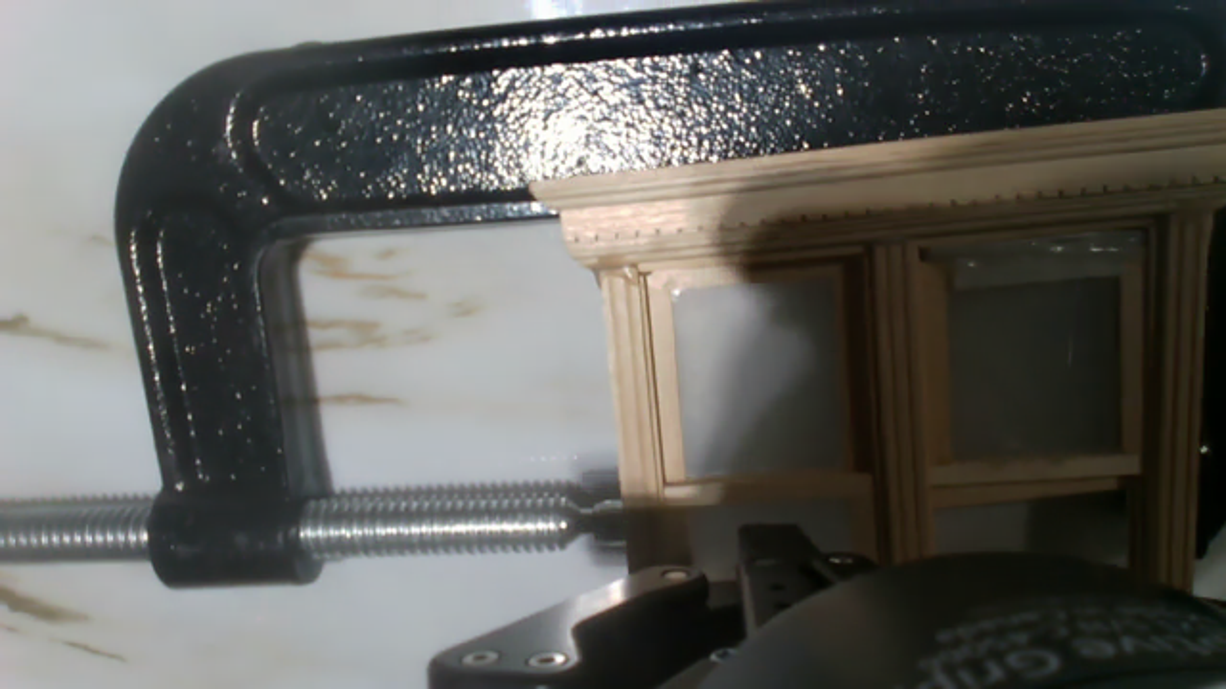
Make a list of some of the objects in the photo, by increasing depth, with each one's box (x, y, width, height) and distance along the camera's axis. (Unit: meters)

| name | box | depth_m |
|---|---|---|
| wooden miniature window | [916, 228, 231, 275] | 0.208 |
| wooden miniature window | [644, 251, 233, 308] | 0.219 |

